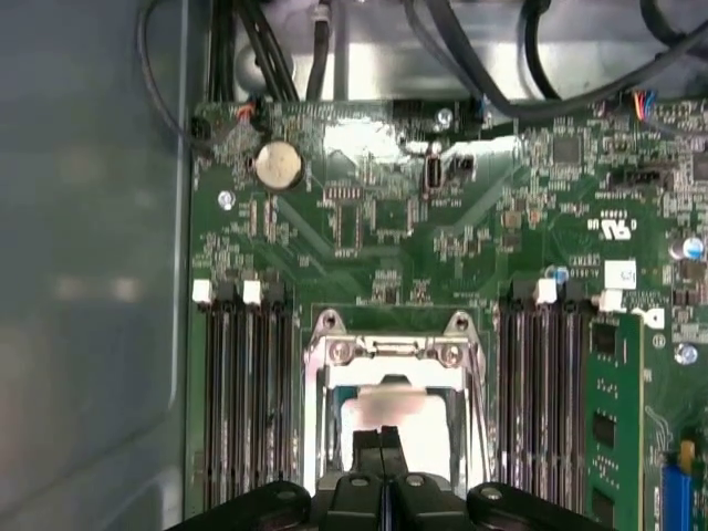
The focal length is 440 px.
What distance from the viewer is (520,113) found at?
0.17m

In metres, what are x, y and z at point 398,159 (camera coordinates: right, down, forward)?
(0.020, -0.047, 0.189)

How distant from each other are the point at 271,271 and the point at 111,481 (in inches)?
3.72

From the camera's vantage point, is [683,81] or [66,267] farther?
[683,81]

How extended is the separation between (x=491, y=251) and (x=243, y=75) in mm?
143

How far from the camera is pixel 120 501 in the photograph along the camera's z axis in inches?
5.78

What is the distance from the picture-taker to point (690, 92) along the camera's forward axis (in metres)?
0.20

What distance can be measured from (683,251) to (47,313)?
223mm

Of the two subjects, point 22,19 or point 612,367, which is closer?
point 22,19

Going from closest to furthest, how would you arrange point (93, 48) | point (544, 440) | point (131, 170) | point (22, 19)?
point (22, 19) < point (93, 48) < point (131, 170) < point (544, 440)

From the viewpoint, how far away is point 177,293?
7.29 inches

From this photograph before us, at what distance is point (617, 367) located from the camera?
15.9cm

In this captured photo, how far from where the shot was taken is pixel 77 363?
0.13 metres

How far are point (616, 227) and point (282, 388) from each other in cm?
15.7

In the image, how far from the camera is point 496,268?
186mm

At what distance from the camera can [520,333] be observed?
181 mm

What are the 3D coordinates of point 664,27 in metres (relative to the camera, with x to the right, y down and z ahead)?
(0.124, -0.097, 0.173)

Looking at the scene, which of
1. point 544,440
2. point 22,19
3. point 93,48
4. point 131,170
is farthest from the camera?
point 544,440

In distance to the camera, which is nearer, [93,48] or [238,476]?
[93,48]

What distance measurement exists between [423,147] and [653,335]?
0.12 metres

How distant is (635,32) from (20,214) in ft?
0.82

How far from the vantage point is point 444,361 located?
17.9 centimetres

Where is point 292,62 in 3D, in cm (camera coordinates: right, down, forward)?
(-2.9, -10.0, 21.1)
